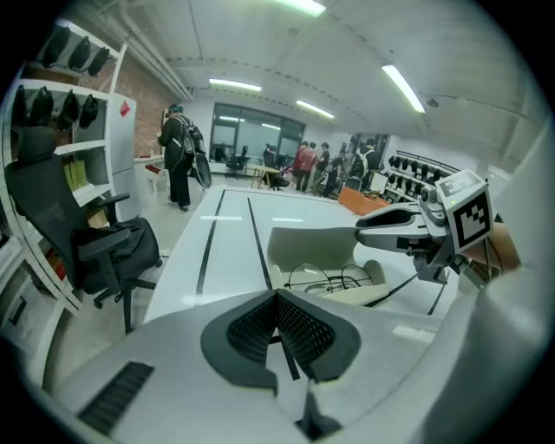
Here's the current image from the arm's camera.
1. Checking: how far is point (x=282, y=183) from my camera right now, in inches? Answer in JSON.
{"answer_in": 109.5}
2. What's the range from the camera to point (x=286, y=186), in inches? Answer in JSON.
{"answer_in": 113.5}
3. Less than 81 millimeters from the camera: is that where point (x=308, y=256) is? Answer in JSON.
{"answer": false}
